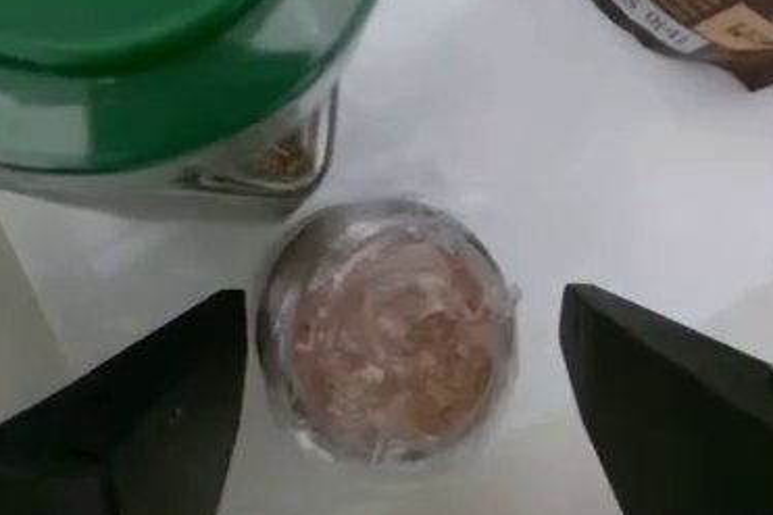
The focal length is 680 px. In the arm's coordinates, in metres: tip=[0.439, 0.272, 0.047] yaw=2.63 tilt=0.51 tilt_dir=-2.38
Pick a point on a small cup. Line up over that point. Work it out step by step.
Small cup: pixel (390, 328)
Spot straight below the gripper: (399, 308)
Error right in the picture: about -0.006 m
Error up in the picture: about -0.002 m
Picture right, in the arm's axes = (cos(yaw), sin(yaw)) = (cos(2.63), sin(2.63)) = (-0.872, 0.490)
Picture up, in the arm's axes = (-sin(yaw), cos(yaw)) = (-0.490, -0.872)
Move = error right * picture right + error up * picture up = -0.006 * (-0.872, 0.490) + (-0.002) * (-0.490, -0.872) = (0.006, -0.001) m
Target = tip + move = (0.439, 0.272) + (0.006, -0.001) = (0.445, 0.271) m
Length of the move = sqrt(0.006^2 + (-0.001)^2) = 0.006 m
Lined up already (within 0.02 m)? 0.006 < 0.02, so yes
